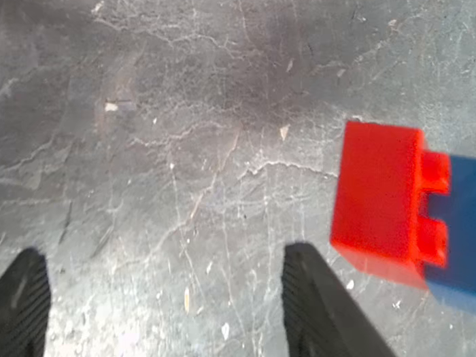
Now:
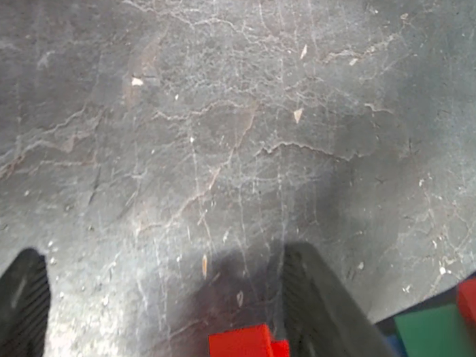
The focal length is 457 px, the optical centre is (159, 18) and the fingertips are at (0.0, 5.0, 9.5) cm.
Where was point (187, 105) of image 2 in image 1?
[166, 129]
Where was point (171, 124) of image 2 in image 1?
[148, 151]
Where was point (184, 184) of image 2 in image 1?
[164, 214]
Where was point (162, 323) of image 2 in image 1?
out of view
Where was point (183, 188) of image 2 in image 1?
[163, 218]
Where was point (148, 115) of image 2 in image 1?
[124, 142]
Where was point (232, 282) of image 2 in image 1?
[216, 315]
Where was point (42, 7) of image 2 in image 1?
[3, 30]
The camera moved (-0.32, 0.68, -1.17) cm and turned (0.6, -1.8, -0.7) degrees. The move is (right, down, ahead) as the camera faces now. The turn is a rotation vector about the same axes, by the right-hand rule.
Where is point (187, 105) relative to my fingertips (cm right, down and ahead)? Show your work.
Same point in image 1: (166, 129)
Lens distortion: small
Corrected for the turn = (166, 129) rotated by (-0.6, 1.8, 0.7) degrees = (179, 134)
Parallax in y = 134 − 105 = 29 px
Pixels from centre = 134 − 18 = 116 px
Depth = (focal length × move down − pixels from centre × move ahead) / parallax = (457 × 0.68 − 116 × (-1.17)) / 29 = (310.76 − (-135.72)) / 29 = 446.48 / 29 = 15.4 cm
Right of the camera = (x − centre x) × depth / focal length = (187 − 159) × 15.4 / 457 = 0.9 cm
Down from the camera = (y − centre y) × depth / focal length = (105 − 18) × 15.4 / 457 = 2.9 cm
From the fingertips = (right, down, depth) − fingertips = (0.9, 2.9, 15.4) − (0.0, 5.0, 9.5) = (0.9, -2.1, 5.9) cm
Is that point where the fingertips would close? no
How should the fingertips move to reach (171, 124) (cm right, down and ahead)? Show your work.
Same point in image 1: (148, 151)
Lens distortion: small
Corrected for the turn = (148, 151) rotated by (-0.6, 1.8, 0.7) degrees = (161, 156)
Parallax in y = 156 − 124 = 32 px
Pixels from centre = 156 − 18 = 138 px
Depth = (focal length × move down − pixels from centre × move ahead) / parallax = (457 × 0.68 − 138 × (-1.17)) / 32 = (310.76 − (-161.46)) / 32 = 472.22 / 32 = 14.8 cm
Right of the camera ≈ 0.4 cm
Down from the camera ≈ 3.2 cm
From the fingertips = (right, down, depth) − fingertips = (0.4, 3.2, 14.8) − (0.0, 5.0, 9.5) = (0.4, -1.8, 5.3) cm
Is that point where the fingertips would close? no
